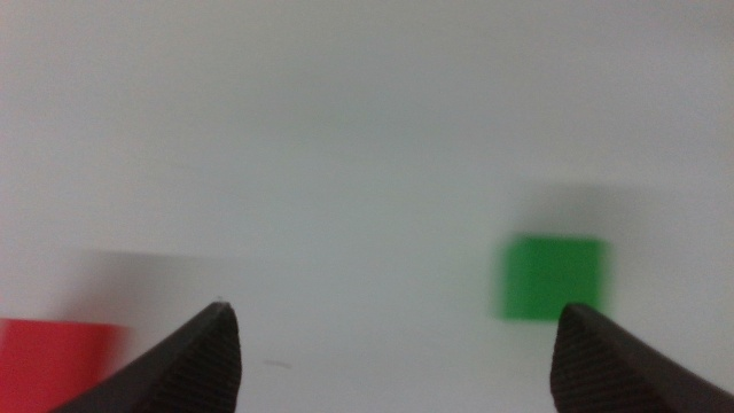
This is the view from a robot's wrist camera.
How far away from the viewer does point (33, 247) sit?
33.5 centimeters
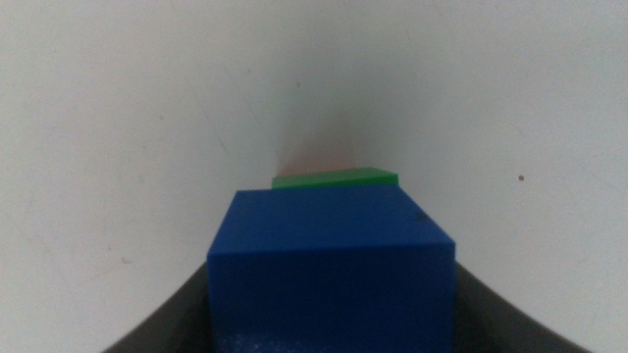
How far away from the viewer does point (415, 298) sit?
9.9 centimeters
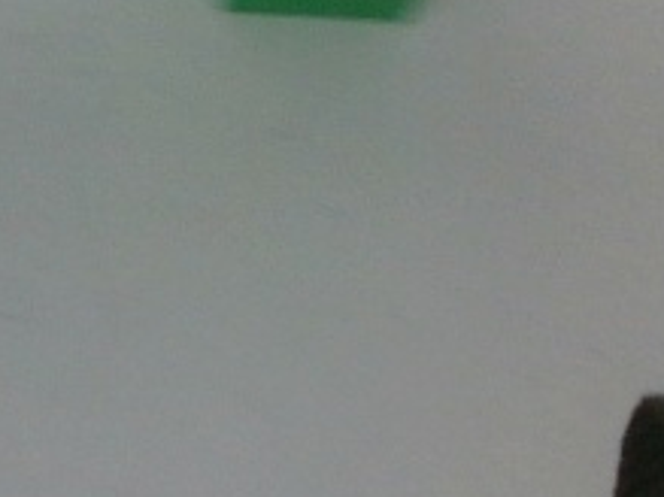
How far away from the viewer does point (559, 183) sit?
36.6 centimeters
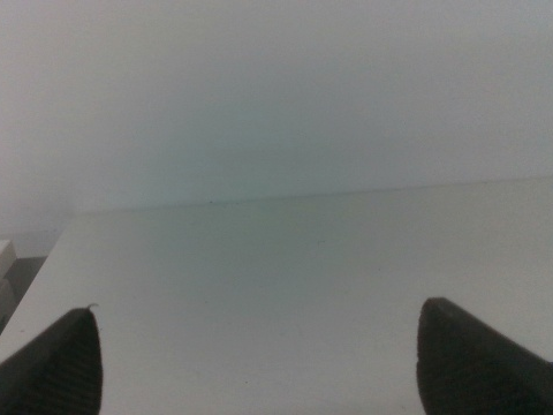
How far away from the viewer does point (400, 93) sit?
60.3 centimeters
